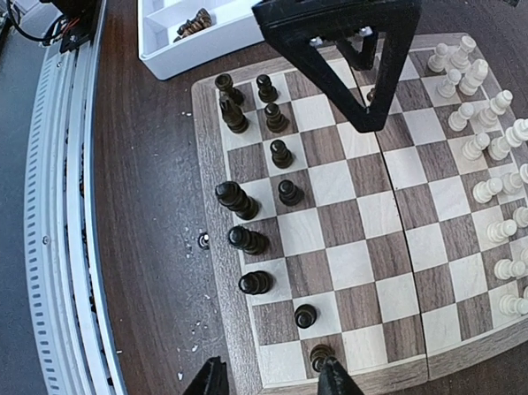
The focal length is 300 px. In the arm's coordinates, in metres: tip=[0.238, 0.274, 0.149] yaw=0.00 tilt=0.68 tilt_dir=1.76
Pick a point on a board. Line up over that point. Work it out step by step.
Board: at (385, 247)
Going straight down, the gripper lands at: (296, 326)
Gap right in the picture ≈ 0.065 m
Gap up in the picture ≈ 0.052 m
Picture right, in the arm's axes = (cos(yaw), sin(yaw)) = (cos(0.00), sin(0.00)) = (1.000, 0.000)
Picture up, in the arm's axes = (-sin(yaw), cos(yaw)) = (0.000, 1.000)
Move = gap right · picture right + gap up · picture up = 0.065 · (1.000, 0.000) + 0.052 · (0.000, 1.000) = (0.065, 0.052) m
New position = tip + move = (0.238, 0.274) + (0.065, 0.052) = (0.303, 0.326) m
Length of the move = √(0.065² + 0.052²) = 0.083 m
Lined up before the move (within 0.02 m)? 0.083 ≥ 0.02, so no
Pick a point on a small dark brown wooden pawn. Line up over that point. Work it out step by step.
Small dark brown wooden pawn: at (277, 123)
Going straight down, the gripper lands at: (296, 326)
Gap right in the picture ≈ -0.007 m
Gap up in the picture ≈ 0.150 m
Picture right, in the arm's axes = (cos(yaw), sin(yaw)) = (cos(0.00), sin(0.00)) = (1.000, 0.000)
Picture up, in the arm's axes = (-sin(yaw), cos(yaw)) = (0.000, 1.000)
Move = gap right · picture right + gap up · picture up = -0.007 · (1.000, 0.000) + 0.150 · (0.000, 1.000) = (-0.007, 0.150) m
New position = tip + move = (0.238, 0.274) + (-0.007, 0.150) = (0.231, 0.424) m
Length of the move = √((-0.007)² + 0.150²) = 0.150 m
Lined up before the move (within 0.02 m)? 0.150 ≥ 0.02, so no
